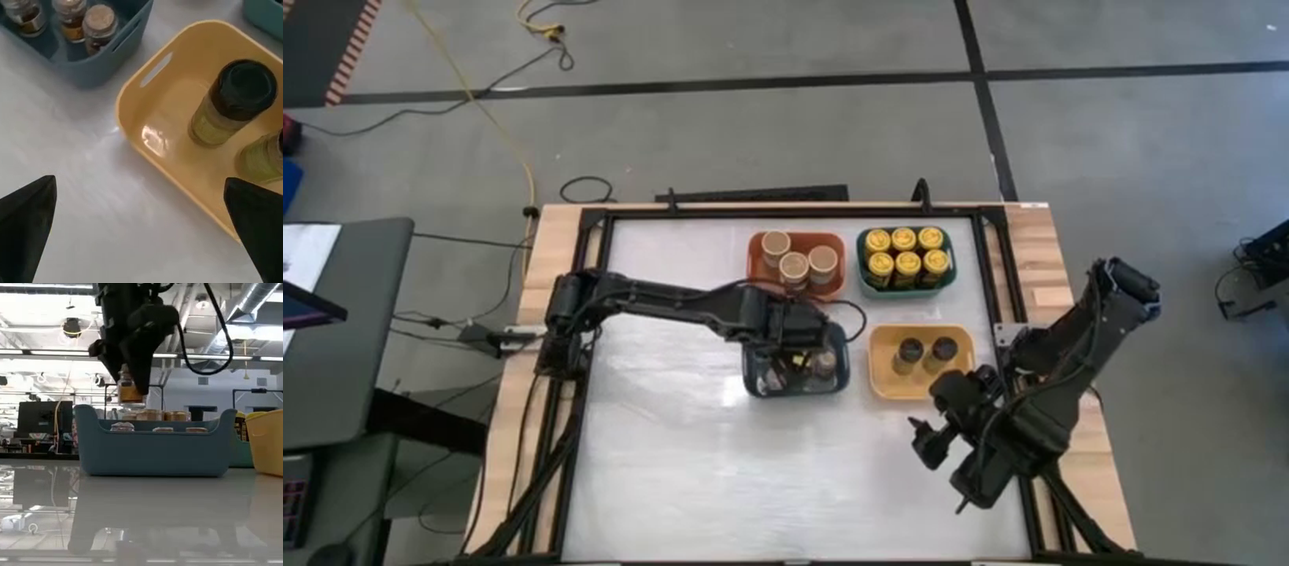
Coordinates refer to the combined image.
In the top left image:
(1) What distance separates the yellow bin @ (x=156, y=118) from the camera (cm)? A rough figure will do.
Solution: That's 29 cm.
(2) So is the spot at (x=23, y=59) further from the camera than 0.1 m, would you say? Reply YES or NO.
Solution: YES.
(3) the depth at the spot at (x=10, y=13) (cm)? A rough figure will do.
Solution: Maybe 28 cm.
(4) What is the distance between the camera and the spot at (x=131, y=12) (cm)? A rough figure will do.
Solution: 32 cm or so.
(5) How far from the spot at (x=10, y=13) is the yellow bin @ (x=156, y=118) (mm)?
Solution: Just about 208 mm.
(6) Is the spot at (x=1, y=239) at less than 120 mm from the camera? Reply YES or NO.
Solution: YES.
